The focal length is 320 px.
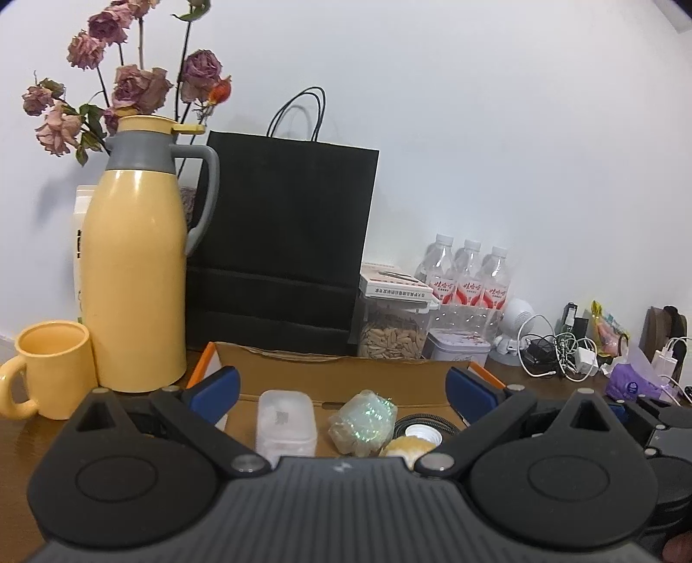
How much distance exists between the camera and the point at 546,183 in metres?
0.597

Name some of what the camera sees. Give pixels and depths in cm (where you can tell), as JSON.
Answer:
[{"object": "black paper bag", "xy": [281, 243], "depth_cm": 44.7}, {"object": "box", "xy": [337, 375], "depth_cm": 36.8}, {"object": "white lidded container", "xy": [286, 422], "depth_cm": 21.0}, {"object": "yellow thermos", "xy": [134, 277], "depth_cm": 28.7}, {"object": "yellow mug", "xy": [52, 368]}]

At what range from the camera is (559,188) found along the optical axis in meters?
0.604

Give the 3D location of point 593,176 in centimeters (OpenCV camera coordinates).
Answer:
(64.0, -29.1, 60.9)

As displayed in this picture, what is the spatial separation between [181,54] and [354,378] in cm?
64.2

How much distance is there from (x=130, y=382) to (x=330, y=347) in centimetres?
28.6

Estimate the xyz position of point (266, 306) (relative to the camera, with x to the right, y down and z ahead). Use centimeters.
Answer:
(-11.3, 2.5, 46.0)

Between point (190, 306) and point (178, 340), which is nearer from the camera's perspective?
point (178, 340)

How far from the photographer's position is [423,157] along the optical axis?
553mm

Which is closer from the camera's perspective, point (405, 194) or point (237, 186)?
point (237, 186)

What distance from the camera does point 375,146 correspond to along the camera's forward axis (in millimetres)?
538

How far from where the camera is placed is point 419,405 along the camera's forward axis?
1.325 ft

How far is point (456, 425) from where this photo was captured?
0.364 metres

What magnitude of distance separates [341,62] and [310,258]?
0.379m

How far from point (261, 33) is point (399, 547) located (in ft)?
2.248

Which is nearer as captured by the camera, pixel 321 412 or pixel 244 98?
pixel 321 412

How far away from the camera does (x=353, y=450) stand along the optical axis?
0.275 m

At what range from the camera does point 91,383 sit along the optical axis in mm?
261
